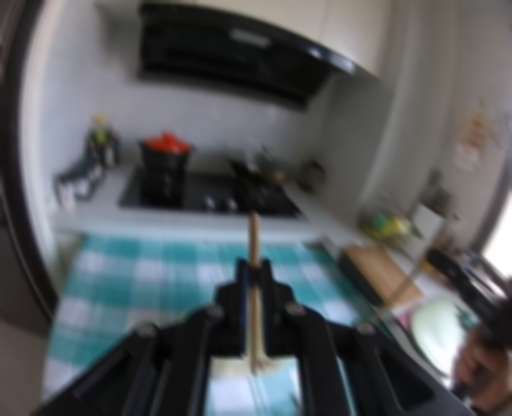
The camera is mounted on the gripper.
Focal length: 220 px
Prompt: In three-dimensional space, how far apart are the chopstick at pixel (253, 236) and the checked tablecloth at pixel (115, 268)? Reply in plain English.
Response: About 54.4 cm apart.

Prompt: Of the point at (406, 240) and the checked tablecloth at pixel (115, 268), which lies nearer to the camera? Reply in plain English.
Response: It looks like the checked tablecloth at pixel (115, 268) is nearer.

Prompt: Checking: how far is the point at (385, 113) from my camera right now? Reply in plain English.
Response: Maybe 83.5 cm.

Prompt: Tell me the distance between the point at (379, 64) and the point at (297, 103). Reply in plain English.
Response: My estimate is 49.7 cm.

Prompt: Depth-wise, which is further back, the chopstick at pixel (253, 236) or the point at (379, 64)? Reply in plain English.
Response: The point at (379, 64) is deeper.

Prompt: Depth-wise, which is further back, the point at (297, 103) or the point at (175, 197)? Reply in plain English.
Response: That's the point at (297, 103).

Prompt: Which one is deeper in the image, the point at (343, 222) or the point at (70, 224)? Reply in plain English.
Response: The point at (343, 222).

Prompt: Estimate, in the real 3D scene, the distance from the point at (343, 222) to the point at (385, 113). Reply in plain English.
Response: Approximately 56.0 cm.

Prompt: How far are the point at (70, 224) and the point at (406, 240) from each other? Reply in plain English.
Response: Straight line: 135.9 cm.

